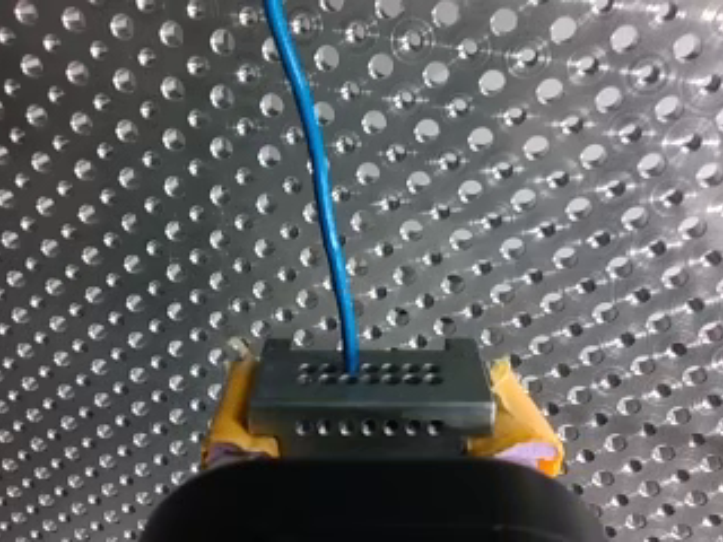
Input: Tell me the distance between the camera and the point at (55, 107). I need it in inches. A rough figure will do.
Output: The z-distance from the camera to the point at (55, 107) is 11 in.
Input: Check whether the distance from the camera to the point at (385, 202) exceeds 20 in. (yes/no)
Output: No
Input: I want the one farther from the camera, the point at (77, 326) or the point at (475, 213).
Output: When the point at (77, 326) and the point at (475, 213) are compared by camera distance, the farther is the point at (77, 326).
